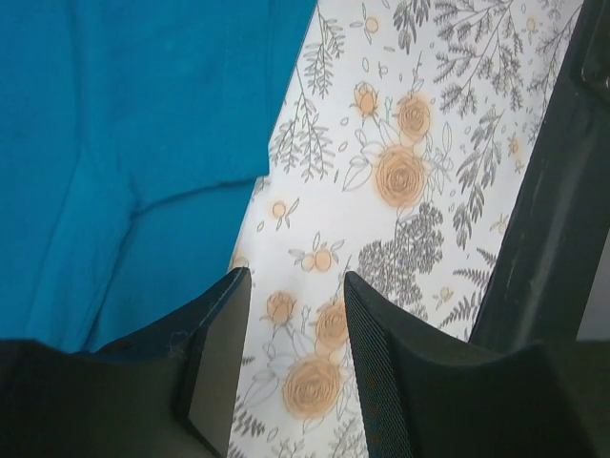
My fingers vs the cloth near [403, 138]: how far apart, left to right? Right by 2.8 inches
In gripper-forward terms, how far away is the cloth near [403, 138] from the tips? 4.9 inches
